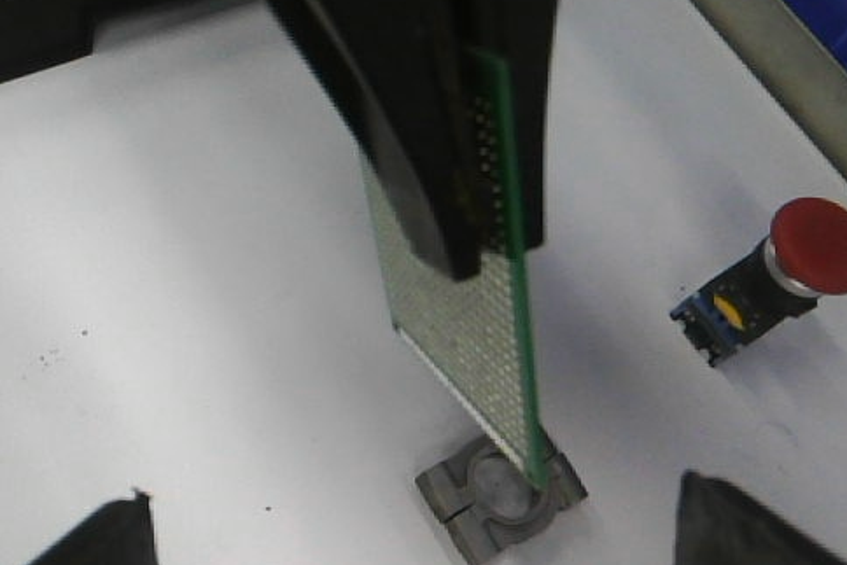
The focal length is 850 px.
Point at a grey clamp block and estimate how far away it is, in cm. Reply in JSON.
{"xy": [473, 490], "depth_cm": 30.2}
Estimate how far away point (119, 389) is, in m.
0.301
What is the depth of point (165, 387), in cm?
30.5
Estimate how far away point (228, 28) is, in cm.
37.4
